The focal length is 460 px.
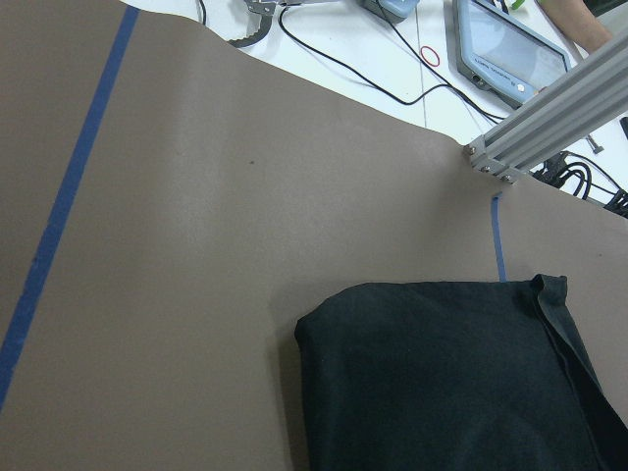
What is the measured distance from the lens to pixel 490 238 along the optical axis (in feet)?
1.58

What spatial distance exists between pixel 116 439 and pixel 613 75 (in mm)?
462

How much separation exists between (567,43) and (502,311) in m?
0.93

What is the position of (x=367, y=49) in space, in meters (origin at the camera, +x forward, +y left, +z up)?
(0.694, -0.081, 0.287)

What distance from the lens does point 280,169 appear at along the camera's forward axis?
388 mm

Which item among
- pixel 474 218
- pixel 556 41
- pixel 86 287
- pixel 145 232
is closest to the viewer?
pixel 86 287

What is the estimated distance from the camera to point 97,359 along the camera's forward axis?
0.27 m

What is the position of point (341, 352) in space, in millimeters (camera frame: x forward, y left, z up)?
(332, -20, -83)

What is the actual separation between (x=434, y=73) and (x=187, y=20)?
18.72 inches

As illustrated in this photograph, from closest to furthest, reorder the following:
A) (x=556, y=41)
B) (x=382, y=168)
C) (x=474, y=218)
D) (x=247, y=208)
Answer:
(x=247, y=208) < (x=382, y=168) < (x=474, y=218) < (x=556, y=41)

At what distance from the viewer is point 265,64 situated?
427 millimetres

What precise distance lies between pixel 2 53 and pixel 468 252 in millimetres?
424

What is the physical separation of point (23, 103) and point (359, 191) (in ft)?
0.88

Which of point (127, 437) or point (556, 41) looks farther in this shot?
point (556, 41)

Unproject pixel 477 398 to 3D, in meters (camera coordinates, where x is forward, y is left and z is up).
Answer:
(0.383, -0.137, -0.135)

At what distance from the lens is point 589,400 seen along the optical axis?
437 millimetres

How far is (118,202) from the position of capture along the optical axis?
31.1cm

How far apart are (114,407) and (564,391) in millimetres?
394

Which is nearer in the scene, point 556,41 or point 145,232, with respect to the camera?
point 145,232

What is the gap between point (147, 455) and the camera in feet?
0.86

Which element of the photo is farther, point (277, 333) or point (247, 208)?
point (247, 208)

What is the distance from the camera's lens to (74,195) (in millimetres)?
299

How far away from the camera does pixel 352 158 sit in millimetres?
432
